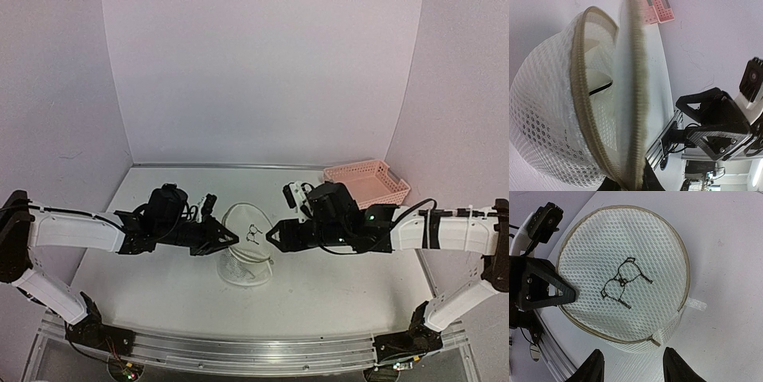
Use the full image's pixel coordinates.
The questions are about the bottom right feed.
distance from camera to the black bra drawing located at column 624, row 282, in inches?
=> 6.2 in.
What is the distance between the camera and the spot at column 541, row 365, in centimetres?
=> 33.8 cm.
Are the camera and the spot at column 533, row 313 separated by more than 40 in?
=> No.
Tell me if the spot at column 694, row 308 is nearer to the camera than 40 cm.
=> Yes.
